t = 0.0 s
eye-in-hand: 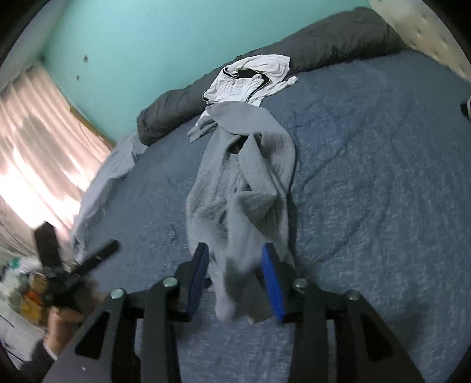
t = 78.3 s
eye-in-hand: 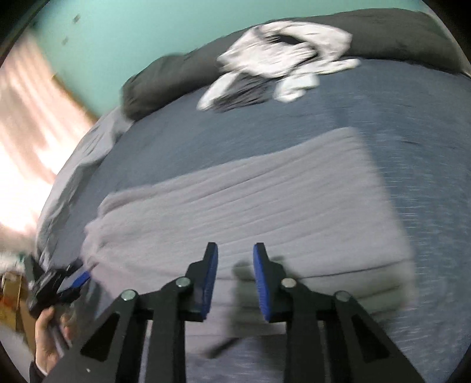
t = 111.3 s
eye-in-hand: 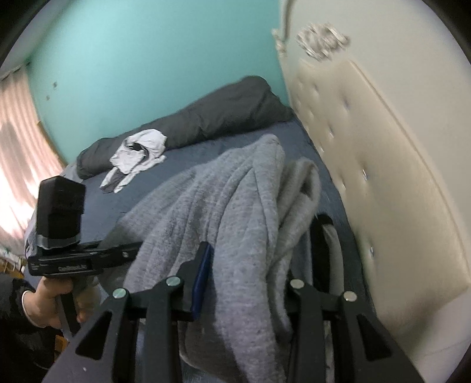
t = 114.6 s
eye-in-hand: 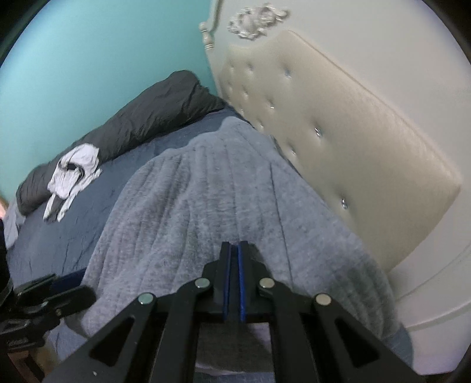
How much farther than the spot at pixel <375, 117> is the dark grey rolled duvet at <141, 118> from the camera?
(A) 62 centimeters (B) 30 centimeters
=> A
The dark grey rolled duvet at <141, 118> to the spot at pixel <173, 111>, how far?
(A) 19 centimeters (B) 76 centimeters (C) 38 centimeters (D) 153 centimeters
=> A
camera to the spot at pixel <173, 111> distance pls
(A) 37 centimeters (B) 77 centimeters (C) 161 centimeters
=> B
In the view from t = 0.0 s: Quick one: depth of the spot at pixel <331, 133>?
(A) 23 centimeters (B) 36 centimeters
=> B
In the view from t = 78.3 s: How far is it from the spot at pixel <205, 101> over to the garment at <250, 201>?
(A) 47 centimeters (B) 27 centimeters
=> A
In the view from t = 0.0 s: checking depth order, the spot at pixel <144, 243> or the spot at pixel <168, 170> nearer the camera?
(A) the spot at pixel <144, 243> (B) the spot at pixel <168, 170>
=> A
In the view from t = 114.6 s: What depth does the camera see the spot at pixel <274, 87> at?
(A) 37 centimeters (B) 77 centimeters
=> A
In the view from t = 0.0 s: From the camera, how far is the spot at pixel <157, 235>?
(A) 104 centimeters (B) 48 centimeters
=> B
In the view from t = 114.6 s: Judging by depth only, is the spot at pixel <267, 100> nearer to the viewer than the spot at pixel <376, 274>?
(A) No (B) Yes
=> A
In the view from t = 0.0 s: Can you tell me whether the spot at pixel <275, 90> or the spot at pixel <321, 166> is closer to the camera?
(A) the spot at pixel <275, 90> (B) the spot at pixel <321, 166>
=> B
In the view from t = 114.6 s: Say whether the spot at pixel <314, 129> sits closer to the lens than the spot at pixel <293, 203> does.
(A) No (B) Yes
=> A
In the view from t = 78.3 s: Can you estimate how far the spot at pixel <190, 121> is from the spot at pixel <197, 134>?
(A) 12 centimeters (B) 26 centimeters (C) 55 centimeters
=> A
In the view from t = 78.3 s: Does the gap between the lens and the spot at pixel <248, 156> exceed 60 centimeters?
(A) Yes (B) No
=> B
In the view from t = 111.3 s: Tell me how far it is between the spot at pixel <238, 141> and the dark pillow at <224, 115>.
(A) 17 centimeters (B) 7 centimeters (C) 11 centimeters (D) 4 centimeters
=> A
